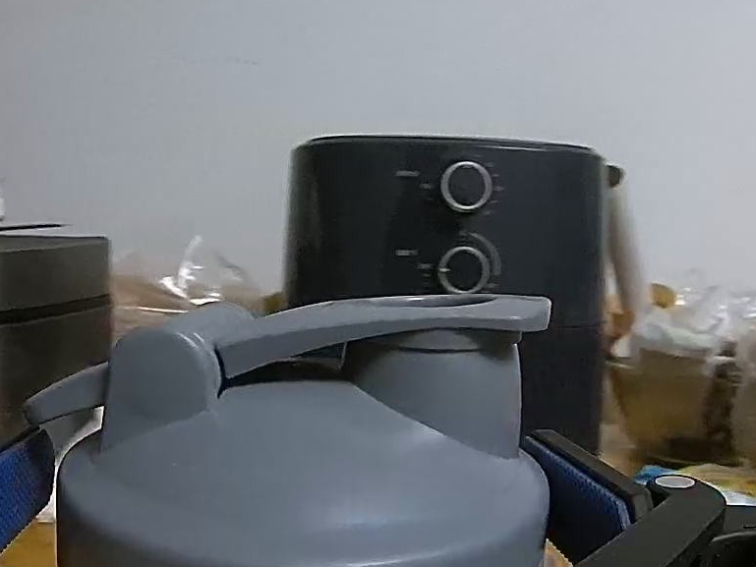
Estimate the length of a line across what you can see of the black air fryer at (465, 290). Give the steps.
Physical size ≈ 24.7 cm
Edges: (285, 281), (603, 298)
Size in pixels = √((603 - 285)² + (298 - 281)²) = 318 px
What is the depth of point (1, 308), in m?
0.493
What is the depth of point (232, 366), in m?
0.115
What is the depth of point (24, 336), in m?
0.516
